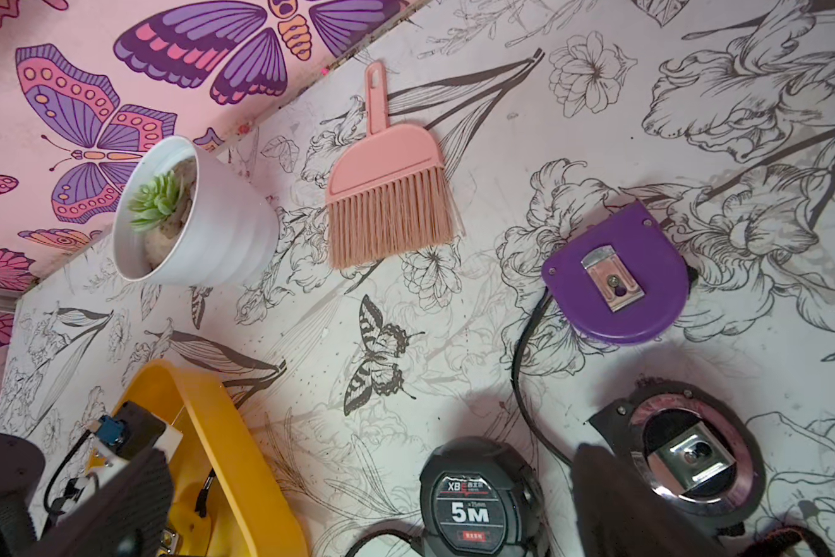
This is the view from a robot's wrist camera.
L/R offset to the purple tape measure seen at (614, 279) from the tips? Tell me briefly.
Answer: Looks like 13.6 cm to the right.
What's the camera's distance to the round black tape measure seen at (694, 449)? Tell me briefly.
Answer: Estimated at 20.0 cm.
In this wrist-cam shot, is the round black tape measure seen at (694, 449) on the left or the right side of the fingers? Tell me briefly.
Answer: It's right for the round black tape measure seen at (694, 449).
